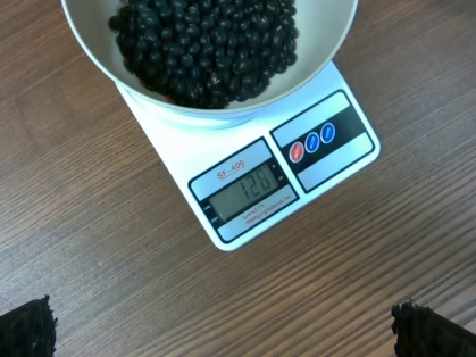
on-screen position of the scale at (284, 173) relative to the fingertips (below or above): above
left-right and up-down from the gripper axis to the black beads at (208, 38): 0.7in to the left and 2.2in up
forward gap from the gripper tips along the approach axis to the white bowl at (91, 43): 6.0in
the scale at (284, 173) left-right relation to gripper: right
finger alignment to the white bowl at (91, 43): 3.1in to the left and 2.2in up
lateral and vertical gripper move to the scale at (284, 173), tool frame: 1.5in to the right and 1.5in down
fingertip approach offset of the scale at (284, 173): 7.4in
